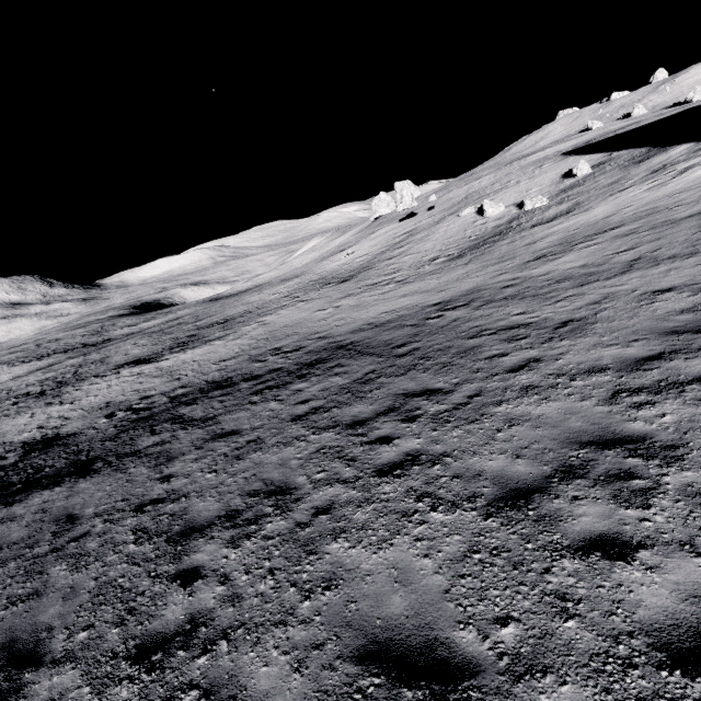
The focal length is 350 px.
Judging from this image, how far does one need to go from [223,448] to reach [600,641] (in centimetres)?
862

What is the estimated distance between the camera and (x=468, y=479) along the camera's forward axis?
5551 mm

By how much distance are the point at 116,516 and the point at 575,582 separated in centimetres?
888

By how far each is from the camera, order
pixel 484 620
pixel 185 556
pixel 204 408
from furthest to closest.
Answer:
pixel 204 408 → pixel 185 556 → pixel 484 620

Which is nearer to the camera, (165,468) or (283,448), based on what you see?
(283,448)

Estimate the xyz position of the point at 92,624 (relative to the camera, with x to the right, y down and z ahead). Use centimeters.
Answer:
(-382, 407, 520)

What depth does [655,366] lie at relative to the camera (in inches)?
258

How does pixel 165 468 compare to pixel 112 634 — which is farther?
pixel 165 468

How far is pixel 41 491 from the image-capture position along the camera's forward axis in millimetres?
10789

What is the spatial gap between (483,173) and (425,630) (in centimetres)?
6819

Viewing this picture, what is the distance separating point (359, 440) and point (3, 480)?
561 inches

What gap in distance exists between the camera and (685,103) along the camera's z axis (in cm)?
6169

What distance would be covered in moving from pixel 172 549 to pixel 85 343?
265ft

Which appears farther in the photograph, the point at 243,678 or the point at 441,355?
the point at 441,355

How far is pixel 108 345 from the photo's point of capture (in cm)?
5472

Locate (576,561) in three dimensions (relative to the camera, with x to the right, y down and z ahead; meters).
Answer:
(2.50, 2.33, 3.87)

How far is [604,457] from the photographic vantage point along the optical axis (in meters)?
5.07

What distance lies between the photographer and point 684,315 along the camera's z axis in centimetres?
783

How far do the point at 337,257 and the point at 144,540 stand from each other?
4815 centimetres

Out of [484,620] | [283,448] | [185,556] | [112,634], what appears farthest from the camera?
[283,448]

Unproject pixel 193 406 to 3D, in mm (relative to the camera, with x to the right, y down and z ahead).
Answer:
(-6411, 2301, 14297)

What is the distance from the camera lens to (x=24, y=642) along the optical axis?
17.3ft

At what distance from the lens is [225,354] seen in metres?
22.9
